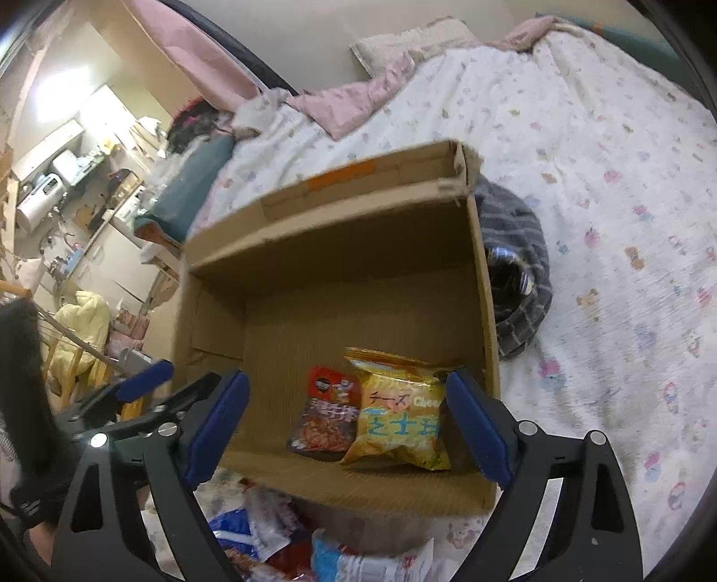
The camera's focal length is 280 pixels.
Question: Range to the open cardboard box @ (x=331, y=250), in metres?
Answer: 0.224

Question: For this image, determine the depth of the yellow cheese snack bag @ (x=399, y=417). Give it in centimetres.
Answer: 16.9

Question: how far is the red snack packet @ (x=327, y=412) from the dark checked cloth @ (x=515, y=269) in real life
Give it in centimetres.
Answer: 20.6

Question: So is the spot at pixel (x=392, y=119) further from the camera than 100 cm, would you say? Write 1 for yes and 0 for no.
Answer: 0

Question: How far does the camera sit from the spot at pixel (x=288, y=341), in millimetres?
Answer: 300

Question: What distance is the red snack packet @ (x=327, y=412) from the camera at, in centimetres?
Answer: 24.5

